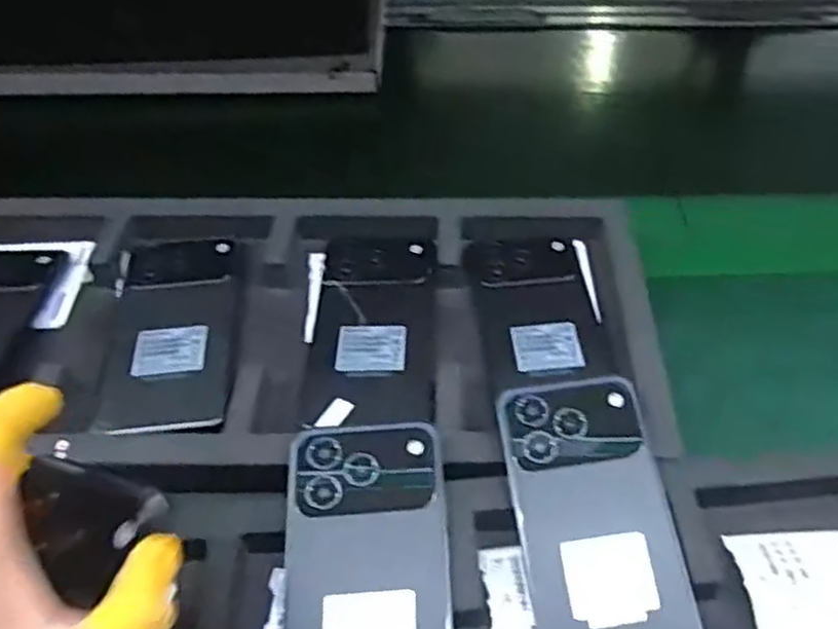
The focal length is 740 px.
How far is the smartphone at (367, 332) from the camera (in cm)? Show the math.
Edges: (368, 237), (368, 425)
True span parallel to the image plane ~ 12.0 cm
Span in pixels = 425 - 237 = 188 px
Depth = focal length * true span / span in pixels = 740 * 12.0 / 188 = 47.2 cm
